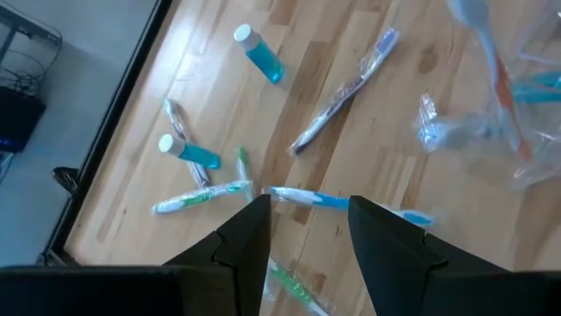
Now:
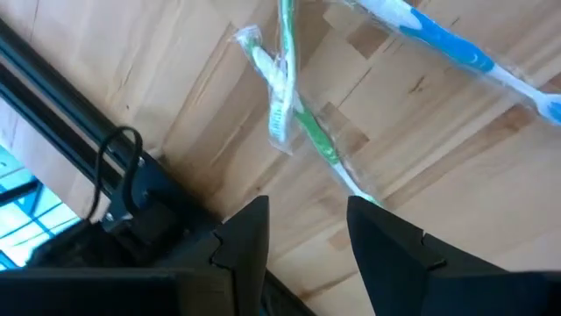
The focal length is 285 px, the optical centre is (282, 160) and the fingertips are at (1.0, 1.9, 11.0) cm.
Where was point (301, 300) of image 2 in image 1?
out of view
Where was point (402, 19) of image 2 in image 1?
[313, 199]
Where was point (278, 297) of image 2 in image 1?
out of view
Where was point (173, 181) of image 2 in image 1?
out of view
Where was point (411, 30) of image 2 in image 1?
[318, 202]
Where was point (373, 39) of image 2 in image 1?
[304, 213]
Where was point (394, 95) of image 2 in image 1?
[327, 241]
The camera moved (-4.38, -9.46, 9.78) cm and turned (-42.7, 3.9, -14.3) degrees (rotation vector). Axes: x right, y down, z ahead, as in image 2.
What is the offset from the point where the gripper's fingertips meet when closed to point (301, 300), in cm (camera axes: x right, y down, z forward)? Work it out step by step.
Match in image 1: out of view, so can't triangulate
Estimated depth ≈ 30.5 cm
Right of the camera ≈ 2.1 cm
Down from the camera ≈ 15.2 cm
From the fingertips = (right, down, depth) - fingertips = (2.1, 15.2, 30.5) - (1.0, 1.9, 11.0) = (1.1, 13.3, 19.5) cm
Is that point where the fingertips would close? no
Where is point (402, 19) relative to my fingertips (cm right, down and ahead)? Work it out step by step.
Match in image 1: (313, 199)
Lens distortion: small
With the camera's turn undone = (313, 199) rotated by (42.7, -3.9, 14.3) degrees = (315, -30)
Parallax in x = 315 - 402 = -87 px
Pixels from centre = 315 - 282 = 33 px
Depth = (focal length * move right - pixels from centre * move ahead) / parallax = (285 * (-4.38) - 33 * 9.78) / (-87) = (-1248.3 - 322.74) / (-87) = -1571.04 / (-87) = 18.1 cm
Right of the camera ≈ 7.7 cm
Down from the camera ≈ -9.1 cm
From the fingertips = (right, down, depth) - fingertips = (7.7, -9.1, 18.1) - (1.0, 1.9, 11.0) = (6.7, -11.0, 7.1) cm
Is that point where the fingertips would close? no
